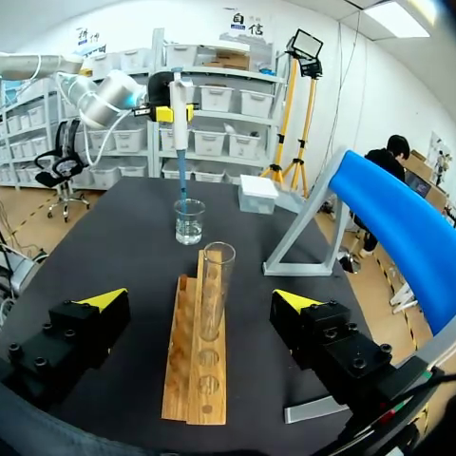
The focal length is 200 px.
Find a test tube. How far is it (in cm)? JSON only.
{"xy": [219, 254], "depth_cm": 13.2}
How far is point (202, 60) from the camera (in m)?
1.557
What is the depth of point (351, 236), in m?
1.822
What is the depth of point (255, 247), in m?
0.446
